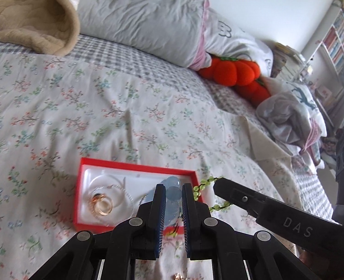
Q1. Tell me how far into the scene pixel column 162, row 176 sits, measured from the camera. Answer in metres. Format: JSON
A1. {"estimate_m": 0.258}

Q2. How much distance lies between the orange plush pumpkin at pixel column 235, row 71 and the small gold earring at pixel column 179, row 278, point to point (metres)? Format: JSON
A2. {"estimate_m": 0.847}

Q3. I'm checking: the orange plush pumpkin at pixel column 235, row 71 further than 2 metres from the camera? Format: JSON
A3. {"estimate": false}

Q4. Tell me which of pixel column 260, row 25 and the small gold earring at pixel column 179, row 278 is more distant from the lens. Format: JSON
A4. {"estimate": "pixel column 260, row 25"}

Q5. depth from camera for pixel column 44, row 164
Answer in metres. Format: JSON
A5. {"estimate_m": 0.212}

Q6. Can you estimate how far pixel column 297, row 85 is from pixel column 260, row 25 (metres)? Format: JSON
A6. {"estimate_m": 0.545}

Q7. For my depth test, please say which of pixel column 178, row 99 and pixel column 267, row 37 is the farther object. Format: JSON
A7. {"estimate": "pixel column 267, row 37"}

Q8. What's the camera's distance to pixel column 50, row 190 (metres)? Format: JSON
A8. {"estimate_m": 0.193}

